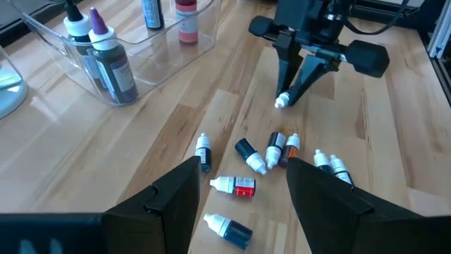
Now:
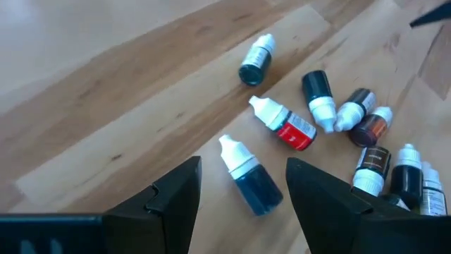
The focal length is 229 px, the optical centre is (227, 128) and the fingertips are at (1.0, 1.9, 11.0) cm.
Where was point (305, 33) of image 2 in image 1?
[225, 112]
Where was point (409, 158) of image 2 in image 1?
[320, 160]
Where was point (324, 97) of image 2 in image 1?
[252, 155]
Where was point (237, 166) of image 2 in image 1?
[220, 228]
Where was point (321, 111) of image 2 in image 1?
[254, 163]
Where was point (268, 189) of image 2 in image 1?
[244, 231]
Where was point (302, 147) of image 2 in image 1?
[252, 193]
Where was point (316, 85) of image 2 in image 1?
[244, 150]
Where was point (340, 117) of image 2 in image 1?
[267, 160]
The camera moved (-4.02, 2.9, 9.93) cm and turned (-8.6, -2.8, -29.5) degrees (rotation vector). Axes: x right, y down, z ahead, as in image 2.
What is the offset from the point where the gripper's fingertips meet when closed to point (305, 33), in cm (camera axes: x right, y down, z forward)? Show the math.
Same point in image 1: (225, 112)
Lens distortion: small
Without the rotation = (225, 112) rotated by (8.6, 2.8, 29.5) degrees = (253, 82)
Shift in x = 253 - 305 = -52 px
Pixels from centre = 253 - 227 = 26 px
Depth = (focal length * move right - pixels from centre * move ahead) / shift = (229 * (-4.02) - 26 * 9.93) / (-52) = (-920.58 - 258.18) / (-52) = -1178.76 / (-52) = 22.7 cm
Right of the camera = (x - centre x) * depth / focal length = (305 - 227) * 22.7 / 229 = 7.7 cm
Down from the camera = (y - centre y) * depth / focal length = (33 - 128) * 22.7 / 229 = -9.4 cm
Offset = (right, down, depth) - fingertips = (7.7, -9.4, 22.7) - (1.0, 1.9, 11.0) = (6.7, -11.3, 11.7) cm
Would the fingertips close on that exact spot? no
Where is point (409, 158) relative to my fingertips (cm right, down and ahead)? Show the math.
Same point in image 1: (320, 160)
Lens distortion: small
Without the rotation = (320, 160) rotated by (8.6, 2.8, 29.5) degrees = (311, 171)
Shift in x = 311 - 409 = -98 px
Pixels from centre = 311 - 227 = 84 px
Depth = (focal length * move right - pixels from centre * move ahead) / shift = (229 * (-4.02) - 84 * 9.93) / (-98) = (-920.58 - 834.12) / (-98) = -1754.7 / (-98) = 17.9 cm
Right of the camera ~ 14.5 cm
Down from the camera ~ 2.4 cm
Offset = (right, down, depth) - fingertips = (14.5, 2.4, 17.9) - (1.0, 1.9, 11.0) = (13.5, 0.5, 6.9) cm
Would the fingertips close on that exact spot? no
